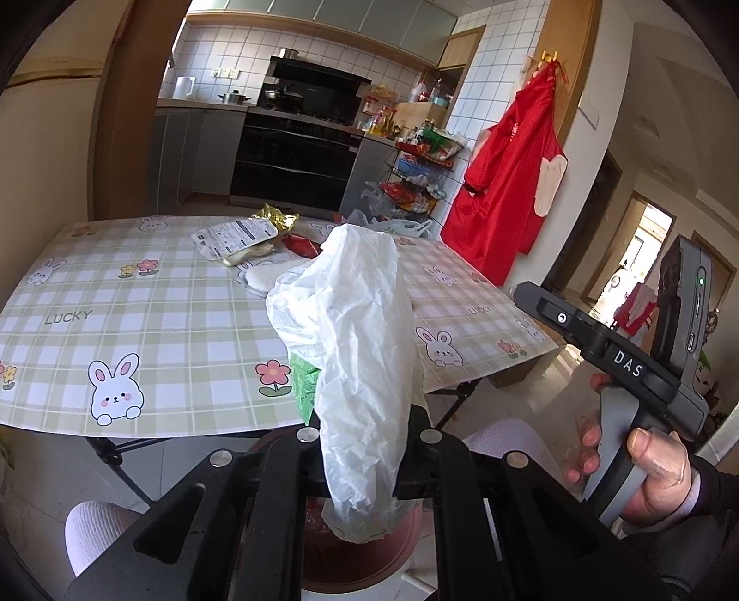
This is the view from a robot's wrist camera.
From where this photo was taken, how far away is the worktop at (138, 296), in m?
0.325 meters.
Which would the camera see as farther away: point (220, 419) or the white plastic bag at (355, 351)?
Point (220, 419).
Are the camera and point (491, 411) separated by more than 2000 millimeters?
No.
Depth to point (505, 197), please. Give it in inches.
35.5 inches.
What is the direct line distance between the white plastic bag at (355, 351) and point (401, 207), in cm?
181.8 centimeters.
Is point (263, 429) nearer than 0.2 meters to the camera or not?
No.
